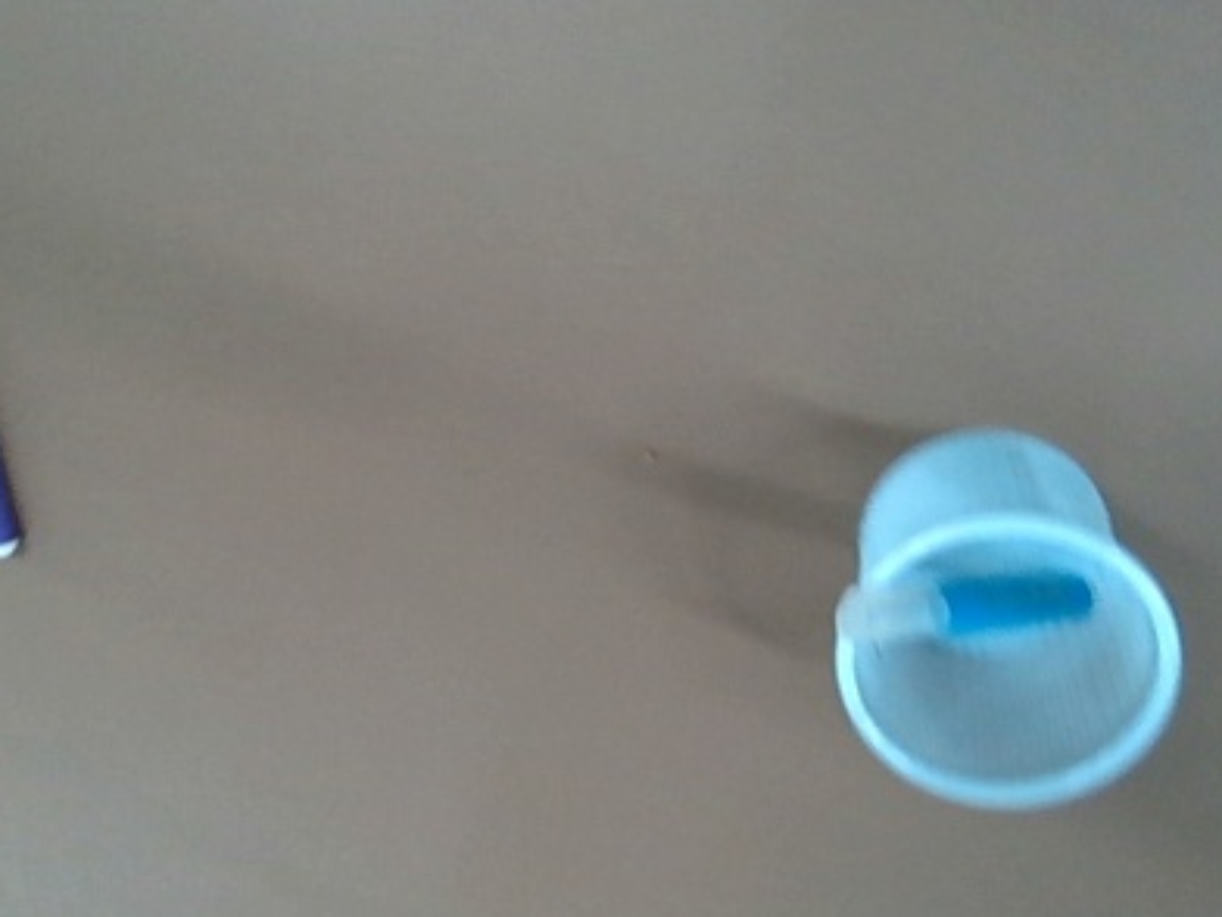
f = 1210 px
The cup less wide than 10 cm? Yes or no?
yes
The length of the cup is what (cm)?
13 cm
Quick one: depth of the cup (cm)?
38 cm
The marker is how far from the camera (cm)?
38 cm
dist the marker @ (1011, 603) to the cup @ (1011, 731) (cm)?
4 cm
